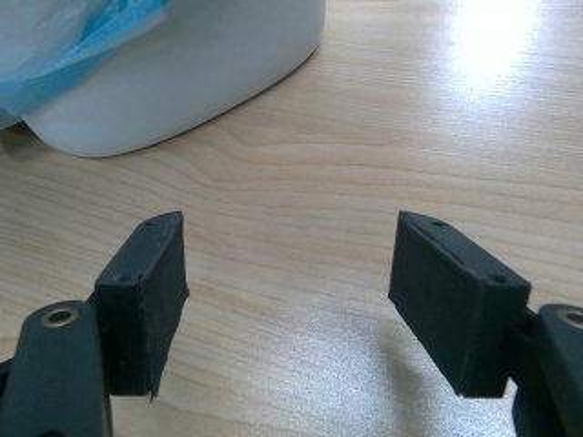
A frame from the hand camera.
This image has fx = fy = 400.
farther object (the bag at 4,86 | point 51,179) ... Point 51,179.
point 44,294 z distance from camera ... 0.136 m.
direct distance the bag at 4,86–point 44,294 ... 0.080 m.
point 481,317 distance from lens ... 0.072 m.
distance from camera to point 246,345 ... 0.121 m.
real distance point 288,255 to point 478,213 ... 0.070 m.
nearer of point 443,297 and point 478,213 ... Point 443,297.
